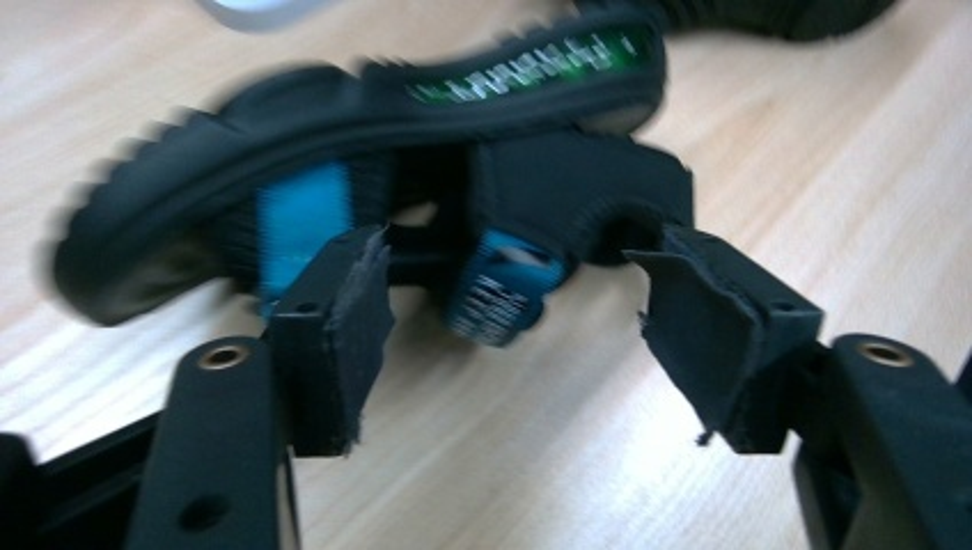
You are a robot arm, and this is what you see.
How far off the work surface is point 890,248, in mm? 0
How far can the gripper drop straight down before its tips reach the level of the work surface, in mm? 73
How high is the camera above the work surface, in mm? 168
